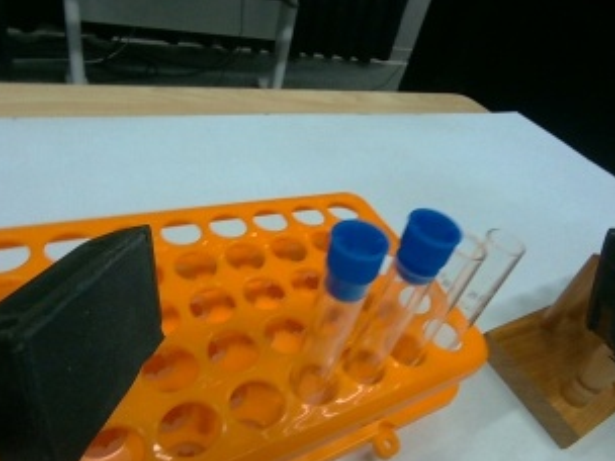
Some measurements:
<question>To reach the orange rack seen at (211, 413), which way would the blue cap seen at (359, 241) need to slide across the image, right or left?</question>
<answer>left</answer>
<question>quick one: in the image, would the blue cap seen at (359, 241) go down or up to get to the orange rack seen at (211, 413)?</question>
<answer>down</answer>
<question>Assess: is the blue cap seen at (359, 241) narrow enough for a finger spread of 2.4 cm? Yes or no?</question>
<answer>yes</answer>
